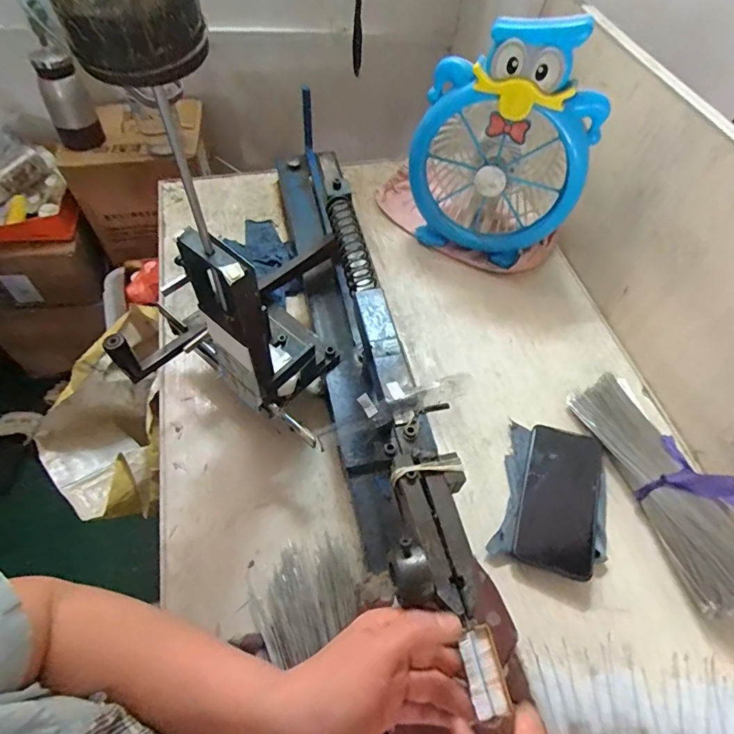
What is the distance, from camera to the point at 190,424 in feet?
1.841

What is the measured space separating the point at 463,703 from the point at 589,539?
248 millimetres

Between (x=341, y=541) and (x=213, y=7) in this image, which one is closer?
(x=341, y=541)

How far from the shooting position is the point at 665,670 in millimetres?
427

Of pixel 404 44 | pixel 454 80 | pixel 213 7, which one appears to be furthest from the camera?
pixel 404 44

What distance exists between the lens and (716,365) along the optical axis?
524mm

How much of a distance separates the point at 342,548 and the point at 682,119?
594 mm

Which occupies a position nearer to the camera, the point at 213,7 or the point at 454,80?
the point at 454,80

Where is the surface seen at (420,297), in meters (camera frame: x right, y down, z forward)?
(0.078, -0.100, 0.681)

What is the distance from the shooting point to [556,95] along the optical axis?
1.746 ft

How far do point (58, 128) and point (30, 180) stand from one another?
155 millimetres

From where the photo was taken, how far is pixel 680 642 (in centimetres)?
44.1

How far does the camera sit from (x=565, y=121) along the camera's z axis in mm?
563

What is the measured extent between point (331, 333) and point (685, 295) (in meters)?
0.421

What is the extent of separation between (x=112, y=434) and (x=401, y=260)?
505 millimetres

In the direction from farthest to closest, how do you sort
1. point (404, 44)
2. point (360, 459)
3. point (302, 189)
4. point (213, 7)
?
point (404, 44) → point (213, 7) → point (302, 189) → point (360, 459)

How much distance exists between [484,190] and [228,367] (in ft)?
1.338

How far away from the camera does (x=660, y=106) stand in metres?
0.543

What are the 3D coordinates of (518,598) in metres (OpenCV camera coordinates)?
(0.151, 0.231, 0.470)

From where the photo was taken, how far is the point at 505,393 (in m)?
0.604

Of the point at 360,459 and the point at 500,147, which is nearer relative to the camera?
the point at 360,459

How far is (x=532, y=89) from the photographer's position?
20.73 inches

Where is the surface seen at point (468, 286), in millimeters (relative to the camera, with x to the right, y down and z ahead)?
(151, -121, 703)
